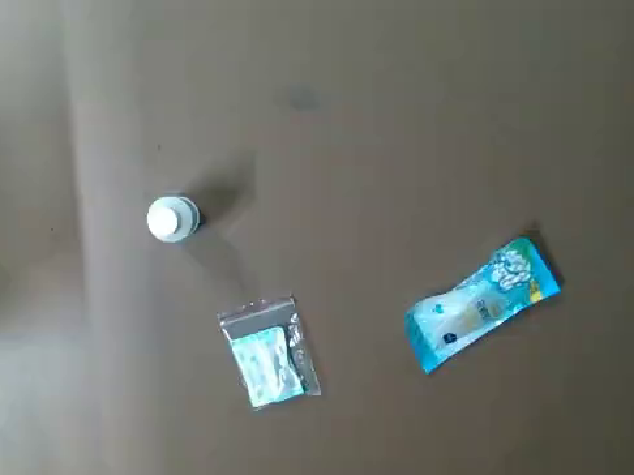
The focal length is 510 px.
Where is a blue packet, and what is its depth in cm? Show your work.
Pixel: (444, 324)
Opposite edges: (411, 343), (544, 261)
Apparent size = sqrt((544 - 411)^2 + (343 - 261)^2) = 156 px
Actual size ≈ 17.0 cm
Distance from the camera = focal length * actual size / apparent size = 510 * 17.0 / 156 = 55.6 cm
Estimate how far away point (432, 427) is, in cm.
61.6
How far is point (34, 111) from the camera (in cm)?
54.7
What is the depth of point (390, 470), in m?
0.632
